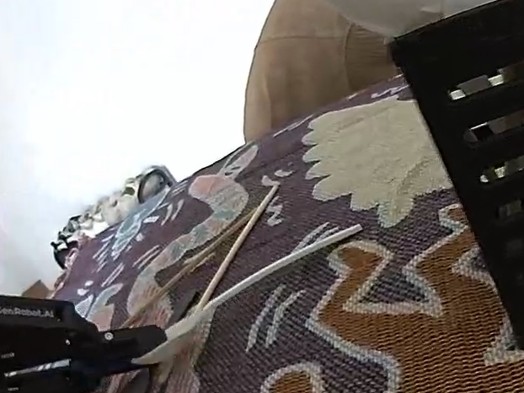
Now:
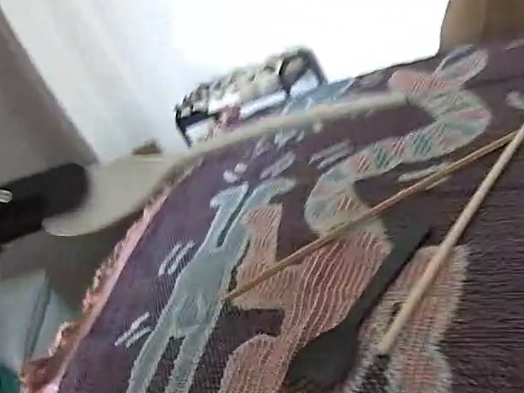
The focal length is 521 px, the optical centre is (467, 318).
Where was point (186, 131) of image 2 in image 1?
[63, 262]
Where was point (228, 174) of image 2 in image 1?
[80, 290]
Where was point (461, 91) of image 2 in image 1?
[233, 184]
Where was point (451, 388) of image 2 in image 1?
[199, 391]
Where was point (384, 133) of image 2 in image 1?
[180, 231]
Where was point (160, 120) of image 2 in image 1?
[38, 256]
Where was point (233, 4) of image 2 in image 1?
[87, 134]
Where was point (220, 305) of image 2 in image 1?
hidden
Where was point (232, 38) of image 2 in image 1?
[92, 167]
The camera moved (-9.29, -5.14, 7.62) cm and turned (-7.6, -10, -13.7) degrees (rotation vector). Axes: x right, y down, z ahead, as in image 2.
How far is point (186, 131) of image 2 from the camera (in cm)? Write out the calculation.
Match in image 1: (63, 262)
Lens distortion: too large to triangulate
Depth by eye ≈ 178.1 cm
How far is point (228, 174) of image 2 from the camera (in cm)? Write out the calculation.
Match in image 1: (80, 290)
Lens distortion: too large to triangulate
Depth by eye ≈ 41.4 cm
